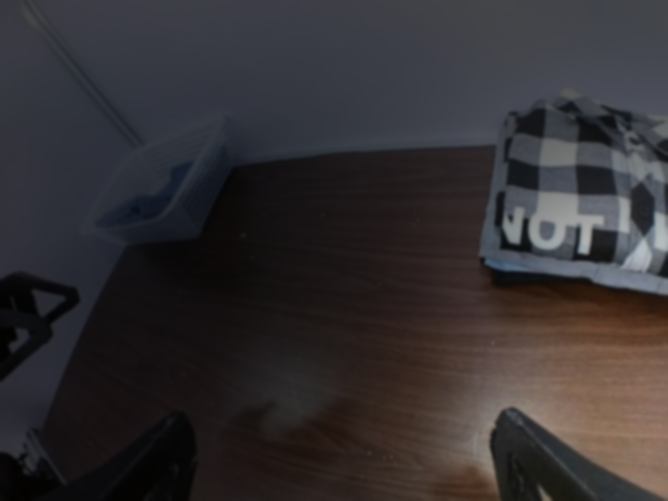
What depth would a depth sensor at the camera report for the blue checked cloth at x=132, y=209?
~0.485 m

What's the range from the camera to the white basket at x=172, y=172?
~0.750 m

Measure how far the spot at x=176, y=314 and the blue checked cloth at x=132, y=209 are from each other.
~0.180 m

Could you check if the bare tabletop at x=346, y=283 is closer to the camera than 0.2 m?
Nope

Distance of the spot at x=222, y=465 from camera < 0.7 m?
Yep

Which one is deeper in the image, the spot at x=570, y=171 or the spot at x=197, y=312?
The spot at x=197, y=312

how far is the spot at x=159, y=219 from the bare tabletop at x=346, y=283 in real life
~0.304 m

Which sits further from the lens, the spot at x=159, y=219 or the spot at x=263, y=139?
The spot at x=263, y=139

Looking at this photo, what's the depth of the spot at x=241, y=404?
~0.384 m

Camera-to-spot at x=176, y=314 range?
~0.513 m

